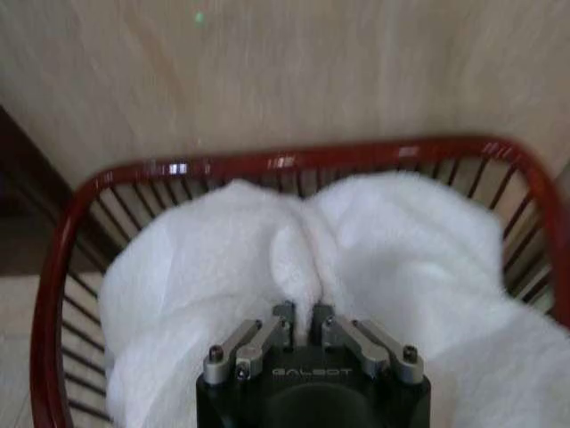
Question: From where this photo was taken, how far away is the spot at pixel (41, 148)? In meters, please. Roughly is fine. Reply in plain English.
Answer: Approximately 0.30 metres.

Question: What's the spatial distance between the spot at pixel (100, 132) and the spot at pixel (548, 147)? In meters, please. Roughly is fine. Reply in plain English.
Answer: My estimate is 0.45 metres.

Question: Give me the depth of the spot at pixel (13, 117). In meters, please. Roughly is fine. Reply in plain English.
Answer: Close to 0.27 metres.

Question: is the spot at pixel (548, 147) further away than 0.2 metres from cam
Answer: Yes

